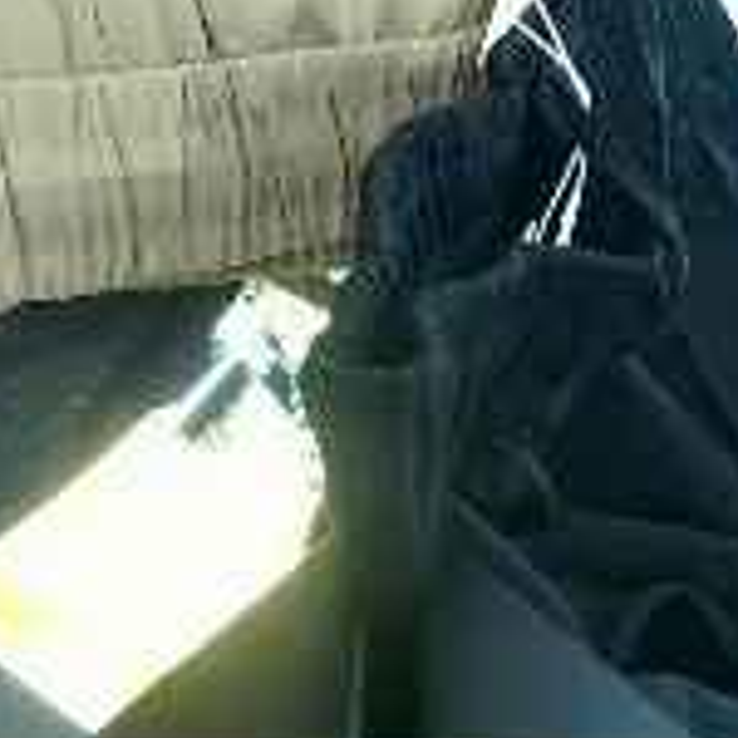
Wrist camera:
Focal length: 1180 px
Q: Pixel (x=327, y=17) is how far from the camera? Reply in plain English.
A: The estimated depth of pixel (x=327, y=17) from the camera is 295 millimeters.
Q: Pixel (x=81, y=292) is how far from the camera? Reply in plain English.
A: The estimated depth of pixel (x=81, y=292) from the camera is 296 millimeters.
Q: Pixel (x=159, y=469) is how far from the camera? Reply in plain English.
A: The estimated depth of pixel (x=159, y=469) from the camera is 339 millimeters.
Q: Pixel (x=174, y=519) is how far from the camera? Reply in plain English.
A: The estimated depth of pixel (x=174, y=519) from the camera is 340 millimeters.
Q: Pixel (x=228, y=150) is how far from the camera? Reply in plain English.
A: The estimated depth of pixel (x=228, y=150) from the camera is 294 millimeters.
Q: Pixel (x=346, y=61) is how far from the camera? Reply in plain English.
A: The estimated depth of pixel (x=346, y=61) from the camera is 297 millimeters.
